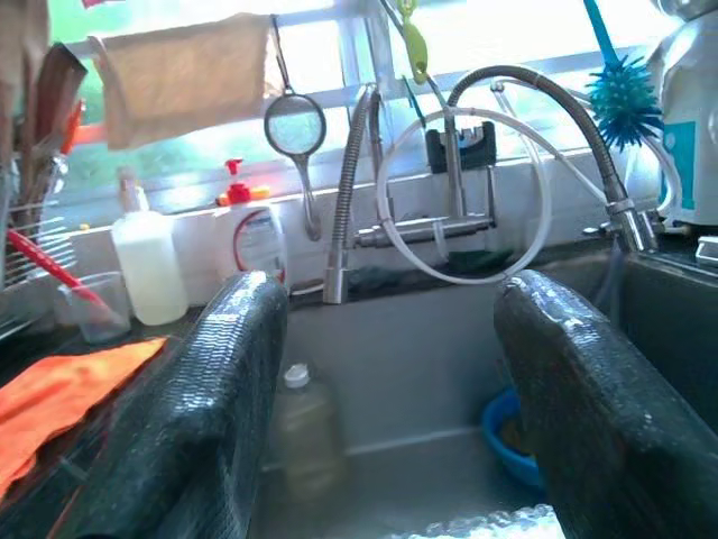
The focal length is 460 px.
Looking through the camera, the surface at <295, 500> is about 54.0 centimetres away.
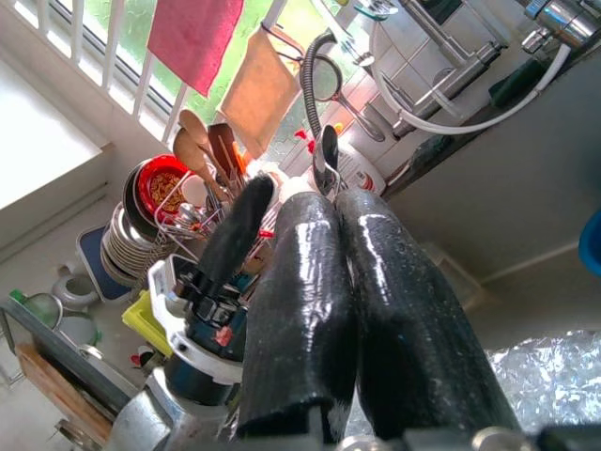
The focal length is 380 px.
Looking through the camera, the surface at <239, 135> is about 79.3 centimetres away.
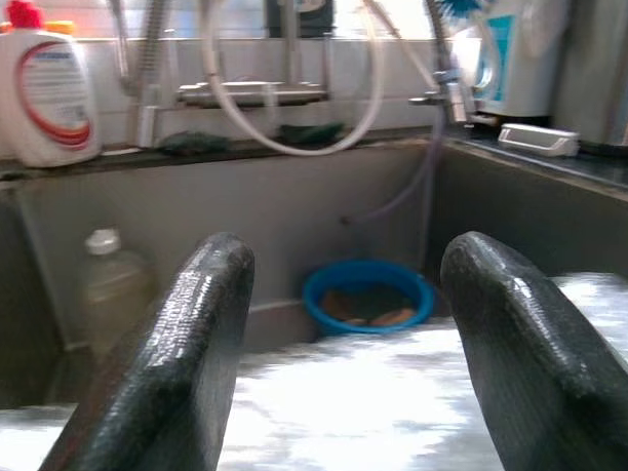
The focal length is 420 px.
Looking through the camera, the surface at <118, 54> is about 46.9 centimetres away.
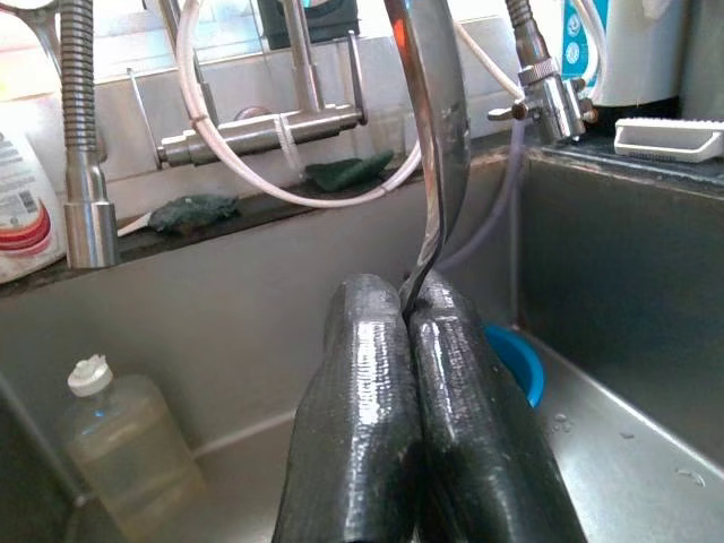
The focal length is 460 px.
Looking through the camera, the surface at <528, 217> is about 46.6 centimetres away.
